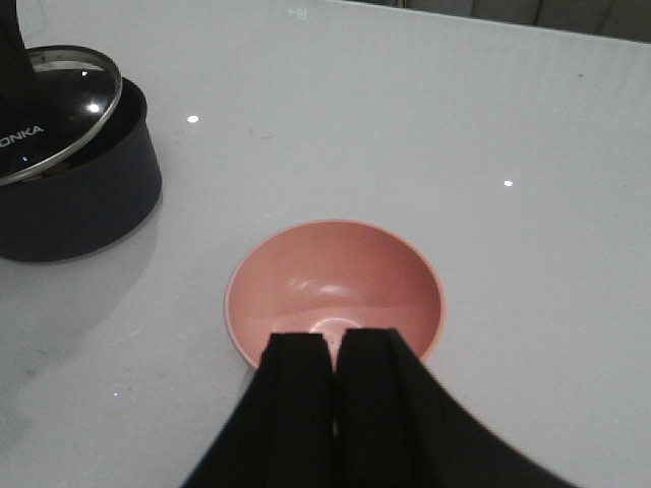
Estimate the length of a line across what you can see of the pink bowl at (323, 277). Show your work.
Physical span ≈ 14.9 cm
Opposite edges: (226, 296), (440, 286)
Span in pixels = sqrt((440 - 226)^2 + (296 - 286)^2) = 214 px
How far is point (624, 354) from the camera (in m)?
0.354
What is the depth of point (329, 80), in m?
0.629
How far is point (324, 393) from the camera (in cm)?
8.9
